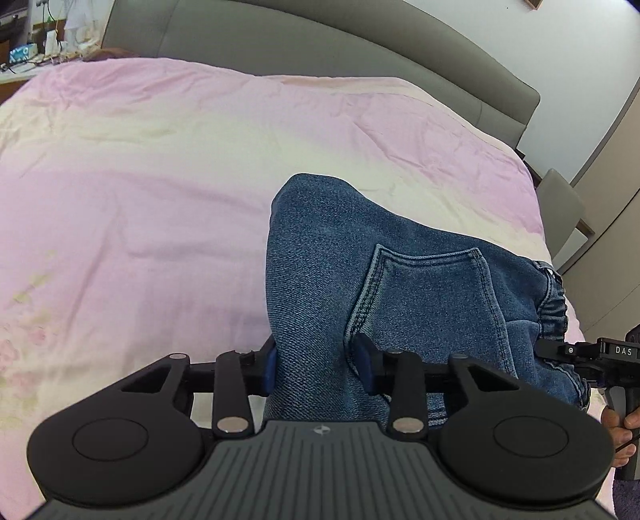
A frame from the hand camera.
**Question:** ok so the point at (119, 319) and the point at (553, 219), which one is further away from the camera in this shot
Use a full sentence.
**Answer:** In this photo, of the point at (119, 319) and the point at (553, 219), the more distant one is the point at (553, 219).

**Question:** How far is the point at (121, 133) from me, looking through this camera in centimetres? Use a full sentence.
**Answer:** The point at (121, 133) has a depth from the camera of 41.1cm.

**Question:** Camera-wise, the point at (209, 269) or the point at (438, 184), which is closer? Use a full sentence.
**Answer:** Between the point at (438, 184) and the point at (209, 269), the nearer to the camera turns out to be the point at (209, 269).

**Question:** How much extra depth does the point at (393, 197) have over the point at (149, 258) in centimetres? Use a full sentence.
**Answer:** Taking the point at (149, 258) as the reference, the point at (393, 197) is farther away by 29.1cm.

